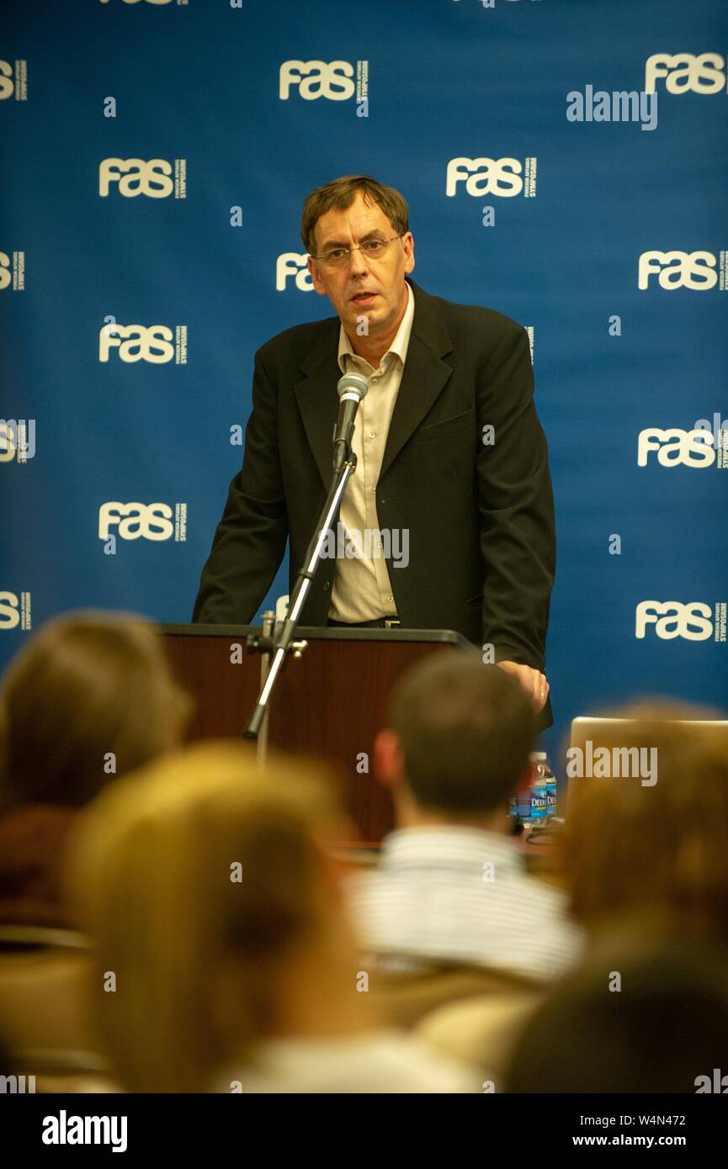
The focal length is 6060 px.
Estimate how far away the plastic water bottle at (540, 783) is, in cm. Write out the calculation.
Opposite edges: (543, 751), (539, 823)
True size parallel to the image plane ≈ 10.5 cm
Size in pixels = sqrt((543 - 539)^2 + (823 - 751)^2) = 72 px
Depth = focal length * true size / size in pixels = 6060 * 10.5 / 72 = 883.8 cm
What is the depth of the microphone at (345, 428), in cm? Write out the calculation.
Opposite edges: (357, 373), (334, 470)
True size parallel to the image plane ≈ 14.1 cm
Size in pixels = sqrt((357 - 334)^2 + (470 - 373)^2) = 100 px
Depth = focal length * true size / size in pixels = 6060 * 14.1 / 100 = 854.5 cm
